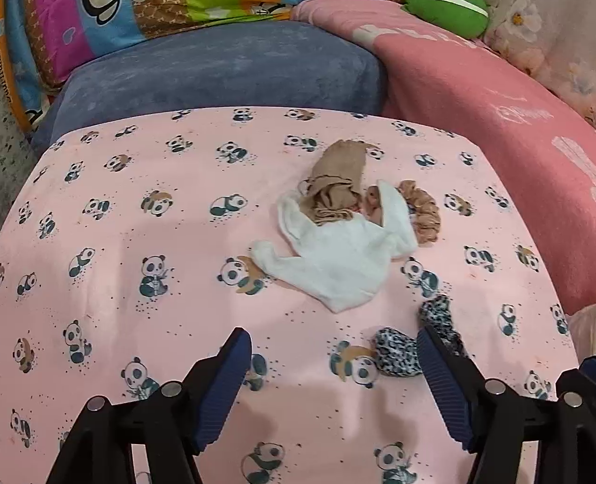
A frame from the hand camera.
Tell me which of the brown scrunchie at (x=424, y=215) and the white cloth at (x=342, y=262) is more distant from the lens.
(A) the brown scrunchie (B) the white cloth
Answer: A
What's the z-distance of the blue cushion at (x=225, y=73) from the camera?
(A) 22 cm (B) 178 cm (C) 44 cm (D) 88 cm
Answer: C
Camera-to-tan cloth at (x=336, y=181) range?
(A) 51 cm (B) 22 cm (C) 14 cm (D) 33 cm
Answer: B
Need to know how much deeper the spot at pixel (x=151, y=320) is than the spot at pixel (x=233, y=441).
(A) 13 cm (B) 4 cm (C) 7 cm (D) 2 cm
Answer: B
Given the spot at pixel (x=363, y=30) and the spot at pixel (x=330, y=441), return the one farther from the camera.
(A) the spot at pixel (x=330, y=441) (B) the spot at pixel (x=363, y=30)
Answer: B
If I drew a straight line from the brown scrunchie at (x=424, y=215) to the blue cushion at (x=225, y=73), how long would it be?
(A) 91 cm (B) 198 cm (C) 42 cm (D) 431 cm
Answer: C
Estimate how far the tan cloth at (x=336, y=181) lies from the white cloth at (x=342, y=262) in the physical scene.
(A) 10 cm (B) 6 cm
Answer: B
